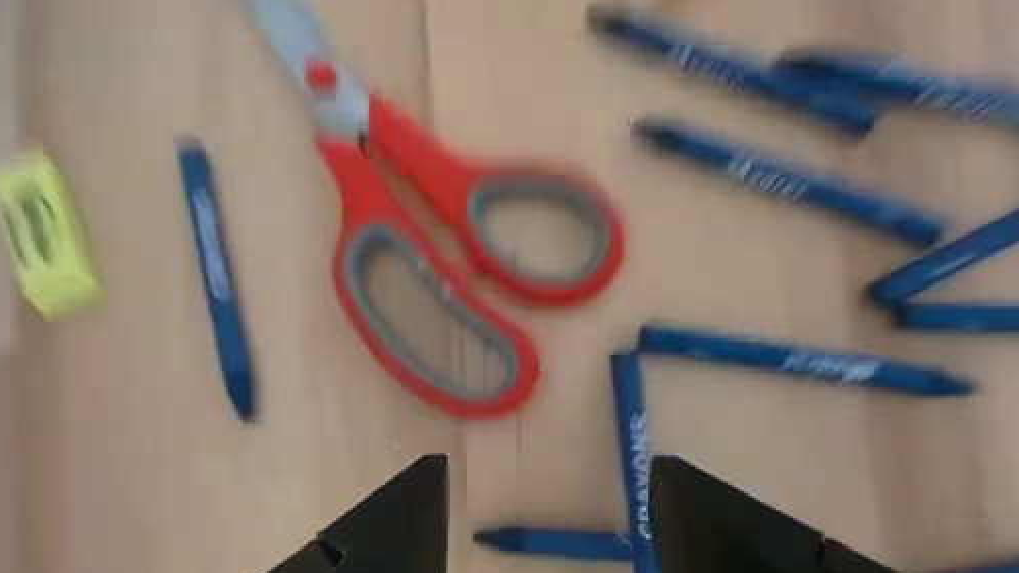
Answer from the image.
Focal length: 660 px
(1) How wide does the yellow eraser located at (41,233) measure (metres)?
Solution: 0.024
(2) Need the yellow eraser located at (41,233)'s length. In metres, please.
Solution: 0.055
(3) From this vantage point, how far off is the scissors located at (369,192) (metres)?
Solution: 0.192
